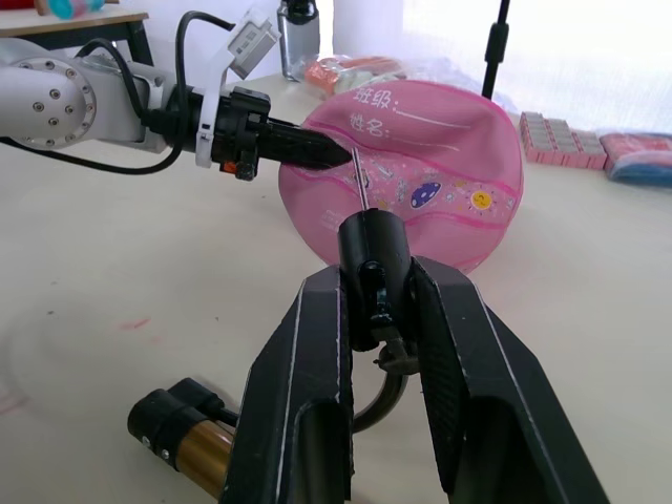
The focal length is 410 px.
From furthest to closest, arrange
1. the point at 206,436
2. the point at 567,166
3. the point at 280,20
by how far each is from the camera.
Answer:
1. the point at 280,20
2. the point at 567,166
3. the point at 206,436

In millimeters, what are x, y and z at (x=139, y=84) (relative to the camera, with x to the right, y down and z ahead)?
(-130, -108, 268)

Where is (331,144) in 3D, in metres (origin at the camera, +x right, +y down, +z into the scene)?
(-0.004, -0.076, 0.302)

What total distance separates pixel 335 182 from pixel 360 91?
2.74 inches

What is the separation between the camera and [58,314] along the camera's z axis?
29.8cm

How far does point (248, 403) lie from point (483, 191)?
9.04 inches

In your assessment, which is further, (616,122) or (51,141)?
(616,122)

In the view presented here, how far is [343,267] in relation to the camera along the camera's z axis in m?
0.095

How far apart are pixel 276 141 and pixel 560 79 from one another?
559mm

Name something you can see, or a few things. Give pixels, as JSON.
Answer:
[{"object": "needle", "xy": [359, 181]}]

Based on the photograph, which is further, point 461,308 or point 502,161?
point 502,161

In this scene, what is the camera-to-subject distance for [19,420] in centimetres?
22.8

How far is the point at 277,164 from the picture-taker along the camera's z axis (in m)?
0.486

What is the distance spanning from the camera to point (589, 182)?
19.29 inches

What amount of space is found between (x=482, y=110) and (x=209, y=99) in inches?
7.14

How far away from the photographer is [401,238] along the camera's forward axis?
100 millimetres

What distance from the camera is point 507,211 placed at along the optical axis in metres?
0.255

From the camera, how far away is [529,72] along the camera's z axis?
26.09 inches
